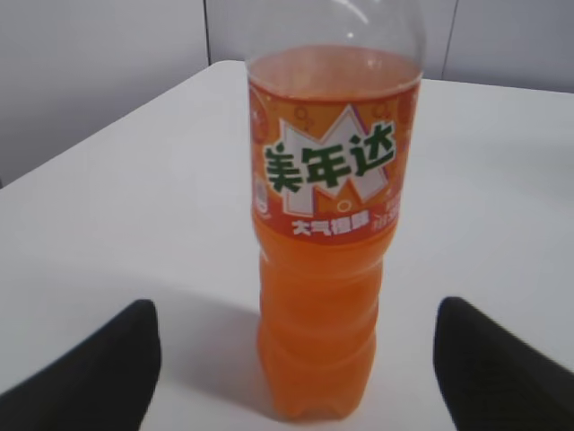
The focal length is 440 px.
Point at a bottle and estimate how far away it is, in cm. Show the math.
Position in the image: (327, 270)
Endpoints: (251, 210), (399, 210)
Size in pixels = 399 − 251 = 148 px
Actual size ≈ 5.7 cm
Distance from the camera = focal length × actual size / size in pixels = 440 × 5.7 / 148 = 16.9 cm
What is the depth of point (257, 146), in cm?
15.5
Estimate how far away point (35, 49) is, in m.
0.461
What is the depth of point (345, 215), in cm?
15.1
